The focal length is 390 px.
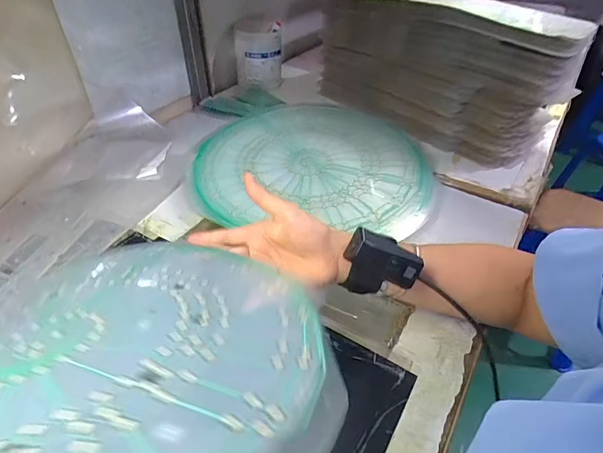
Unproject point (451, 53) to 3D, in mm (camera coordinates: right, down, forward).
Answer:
(238, -274, 626)

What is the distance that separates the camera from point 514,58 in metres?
0.55

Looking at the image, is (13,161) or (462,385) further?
(13,161)

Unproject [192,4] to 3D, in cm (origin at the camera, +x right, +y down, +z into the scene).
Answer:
(-19.6, -39.8, 70.6)

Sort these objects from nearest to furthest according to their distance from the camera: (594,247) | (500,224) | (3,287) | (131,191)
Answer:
(594,247) → (3,287) → (500,224) → (131,191)

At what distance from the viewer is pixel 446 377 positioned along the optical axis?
1.244 ft

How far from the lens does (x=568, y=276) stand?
0.30 m

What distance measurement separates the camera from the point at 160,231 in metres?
0.54

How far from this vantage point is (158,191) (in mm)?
603

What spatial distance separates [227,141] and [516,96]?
1.482ft

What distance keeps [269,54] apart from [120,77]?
322 mm

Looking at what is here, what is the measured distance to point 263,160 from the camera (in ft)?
2.10

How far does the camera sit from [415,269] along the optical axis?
0.36 metres

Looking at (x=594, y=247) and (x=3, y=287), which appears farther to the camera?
(x=3, y=287)

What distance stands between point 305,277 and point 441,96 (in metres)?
0.47

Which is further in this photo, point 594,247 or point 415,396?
point 415,396

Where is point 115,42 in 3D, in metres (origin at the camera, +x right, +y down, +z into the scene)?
(-0.299, -0.295, 0.633)

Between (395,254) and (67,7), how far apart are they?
566 mm

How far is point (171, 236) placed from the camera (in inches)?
20.92

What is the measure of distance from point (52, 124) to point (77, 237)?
195 millimetres

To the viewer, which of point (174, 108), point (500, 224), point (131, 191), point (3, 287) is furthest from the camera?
point (174, 108)

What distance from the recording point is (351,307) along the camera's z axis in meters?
0.44

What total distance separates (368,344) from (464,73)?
1.487 ft
